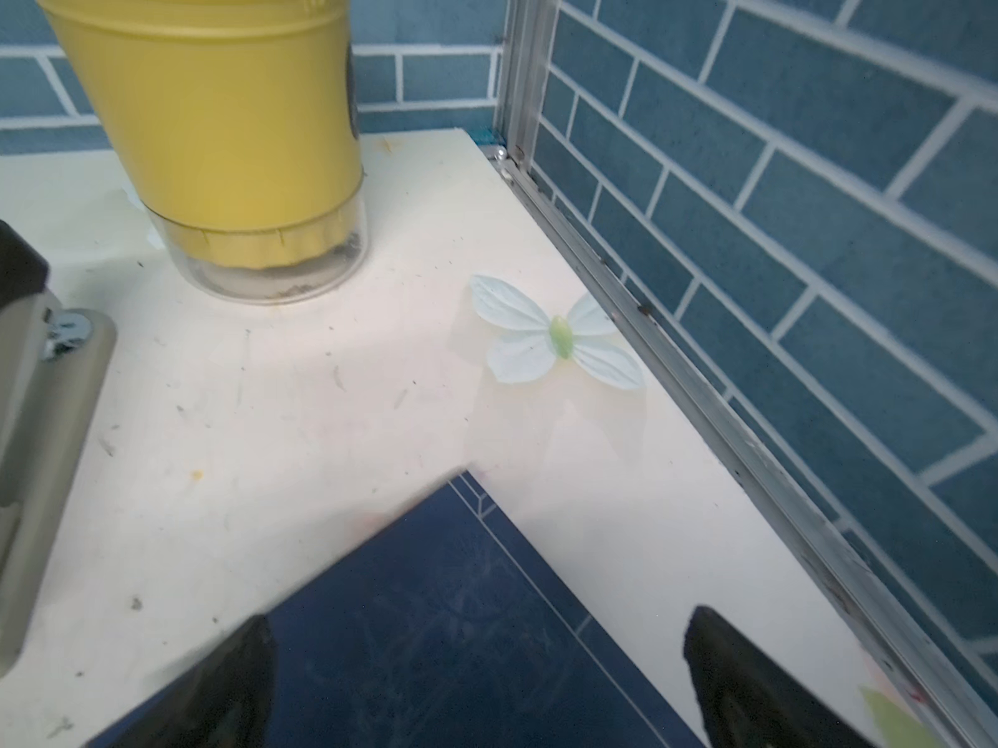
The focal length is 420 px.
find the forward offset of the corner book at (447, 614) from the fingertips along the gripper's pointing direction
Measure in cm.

3.0

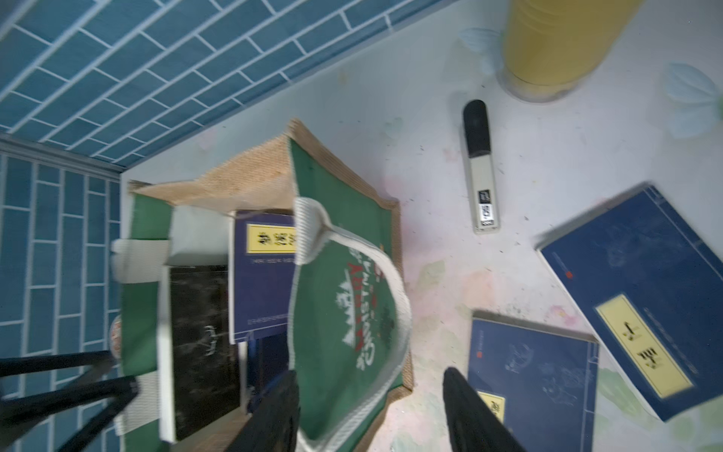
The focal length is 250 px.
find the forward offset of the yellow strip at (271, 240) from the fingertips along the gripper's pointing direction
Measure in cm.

19.1

